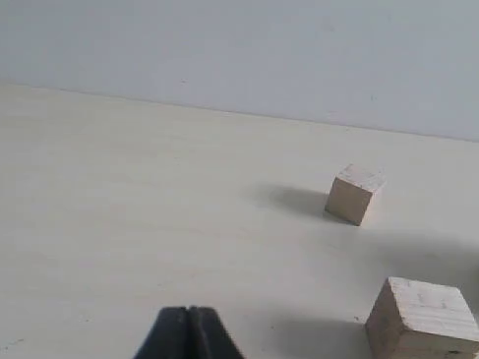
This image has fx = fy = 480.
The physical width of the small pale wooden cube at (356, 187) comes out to 3.8 centimeters.
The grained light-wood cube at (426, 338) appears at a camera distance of 30.4 centimeters.
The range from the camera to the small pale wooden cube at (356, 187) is 46.0 centimeters.
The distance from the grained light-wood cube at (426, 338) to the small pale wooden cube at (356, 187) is 18.7 centimeters.
